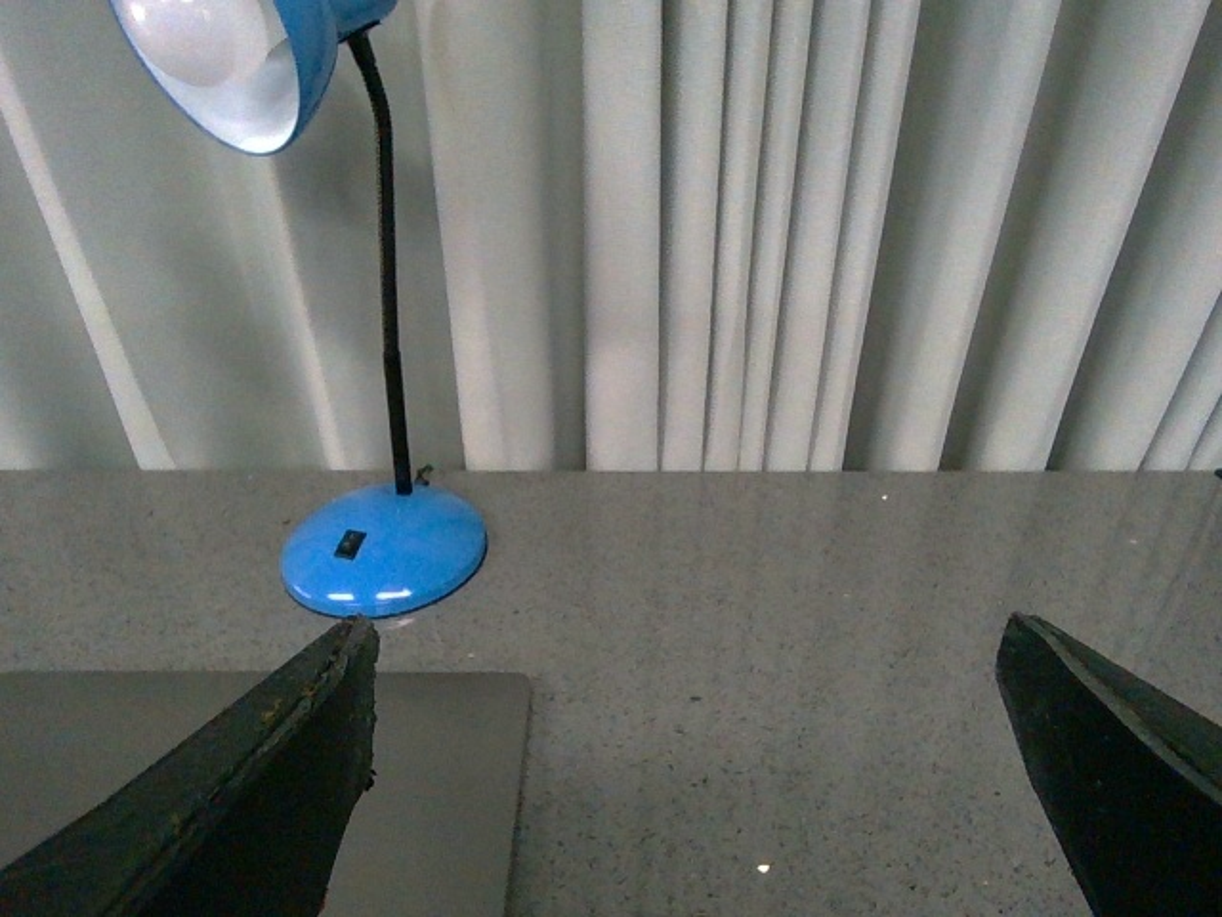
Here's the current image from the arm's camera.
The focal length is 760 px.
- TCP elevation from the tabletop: 25 centimetres.
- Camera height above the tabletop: 32 centimetres.
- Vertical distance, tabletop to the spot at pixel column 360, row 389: 7 centimetres.
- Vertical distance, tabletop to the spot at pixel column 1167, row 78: 29 centimetres.
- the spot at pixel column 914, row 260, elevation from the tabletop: 17 centimetres.
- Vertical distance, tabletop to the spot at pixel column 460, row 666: 0 centimetres.
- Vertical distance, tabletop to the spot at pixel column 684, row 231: 20 centimetres.
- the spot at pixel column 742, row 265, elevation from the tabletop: 18 centimetres.
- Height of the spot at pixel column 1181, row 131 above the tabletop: 26 centimetres.
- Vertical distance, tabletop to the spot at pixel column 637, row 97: 29 centimetres.
